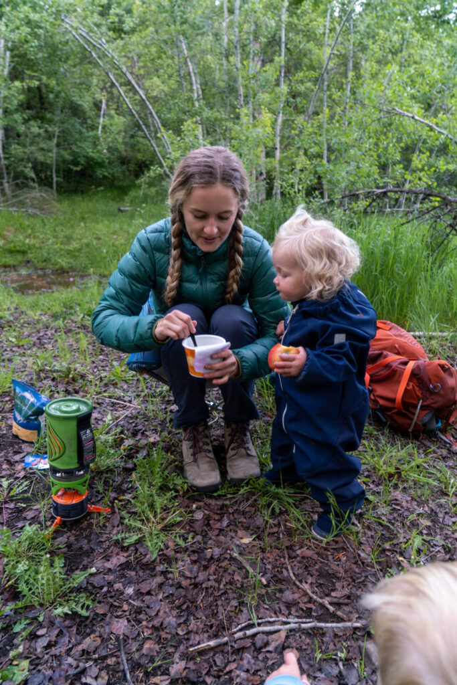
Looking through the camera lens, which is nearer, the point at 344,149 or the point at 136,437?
the point at 136,437

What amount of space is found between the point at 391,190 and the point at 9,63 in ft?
41.8

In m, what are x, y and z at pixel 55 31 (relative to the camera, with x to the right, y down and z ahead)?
(-3.60, -6.45, 9.51)

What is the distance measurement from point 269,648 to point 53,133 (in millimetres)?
17068

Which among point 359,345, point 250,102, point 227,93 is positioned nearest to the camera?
point 359,345

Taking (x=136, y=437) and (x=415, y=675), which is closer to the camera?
(x=415, y=675)

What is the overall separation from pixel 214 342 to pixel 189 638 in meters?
1.02

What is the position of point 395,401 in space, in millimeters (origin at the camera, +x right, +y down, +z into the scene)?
(880, 309, 2420)

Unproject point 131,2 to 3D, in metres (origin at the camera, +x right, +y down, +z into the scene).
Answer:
(-2.80, -9.80, 13.20)

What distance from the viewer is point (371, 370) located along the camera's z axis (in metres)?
2.57

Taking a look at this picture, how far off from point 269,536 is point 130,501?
62 centimetres

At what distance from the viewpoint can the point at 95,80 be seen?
15852 millimetres

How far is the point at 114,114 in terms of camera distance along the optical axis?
16797 millimetres

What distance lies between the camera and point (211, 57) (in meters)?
13.4

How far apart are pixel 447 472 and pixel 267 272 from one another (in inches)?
49.5

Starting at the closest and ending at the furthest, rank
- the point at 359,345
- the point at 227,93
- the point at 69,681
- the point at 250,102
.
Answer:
1. the point at 69,681
2. the point at 359,345
3. the point at 250,102
4. the point at 227,93

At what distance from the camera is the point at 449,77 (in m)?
7.12

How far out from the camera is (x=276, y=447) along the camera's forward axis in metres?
2.02

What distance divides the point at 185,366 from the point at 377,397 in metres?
1.13

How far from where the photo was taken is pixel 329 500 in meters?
1.75

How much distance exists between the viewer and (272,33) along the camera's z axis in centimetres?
1152

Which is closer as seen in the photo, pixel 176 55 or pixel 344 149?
pixel 344 149

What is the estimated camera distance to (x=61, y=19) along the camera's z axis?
28.9 feet
